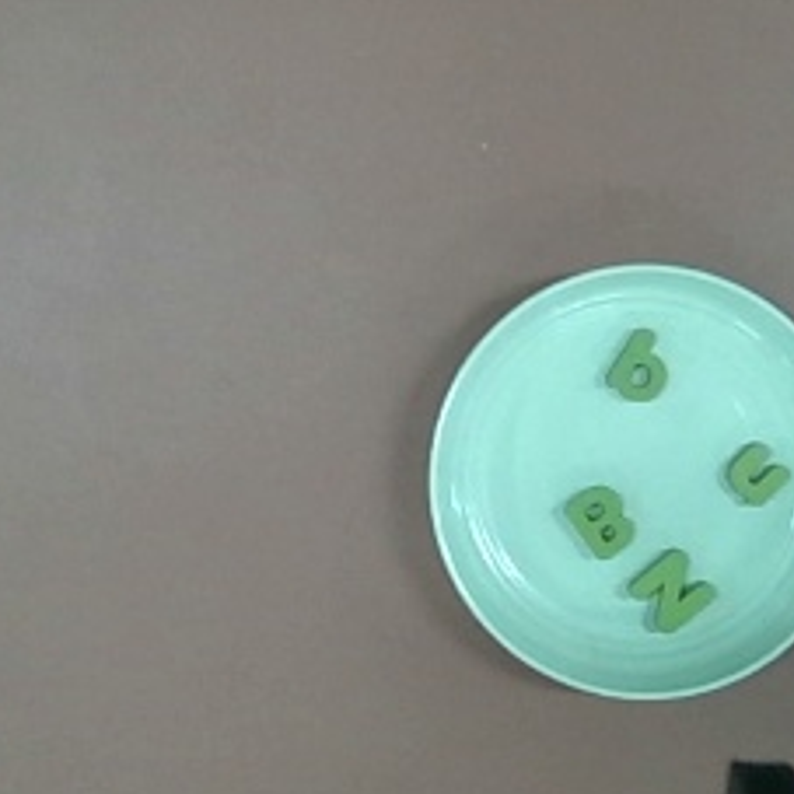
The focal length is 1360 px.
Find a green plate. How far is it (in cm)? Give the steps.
Pixel: (557, 414)
Edges: (647, 267), (647, 697)
Size in the image = 697 - 267 = 430 px
True size ≈ 19.9 cm
Distance from the camera = focal length × true size / size in the image = 1360 × 19.9 / 430 = 62.9 cm
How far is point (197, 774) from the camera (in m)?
0.64
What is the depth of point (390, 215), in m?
0.65
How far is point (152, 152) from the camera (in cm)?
65.3
